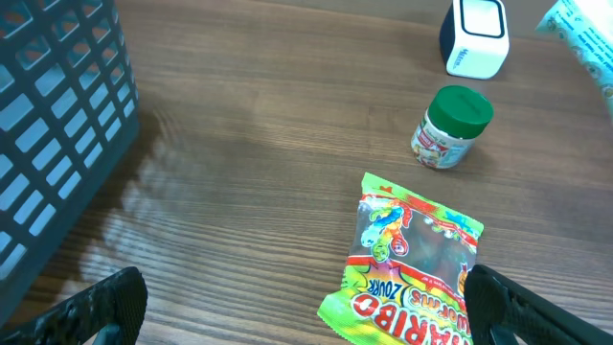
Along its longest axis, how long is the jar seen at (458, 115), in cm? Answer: Roughly 10.3 cm at its longest.
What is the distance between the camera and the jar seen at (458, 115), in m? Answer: Close to 0.337 m.
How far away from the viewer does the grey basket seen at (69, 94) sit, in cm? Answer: 25.4 cm from the camera.
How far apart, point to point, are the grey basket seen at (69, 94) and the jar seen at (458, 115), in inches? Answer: Best guess: 14.6 in.
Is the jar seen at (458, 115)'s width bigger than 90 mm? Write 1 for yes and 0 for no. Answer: 0
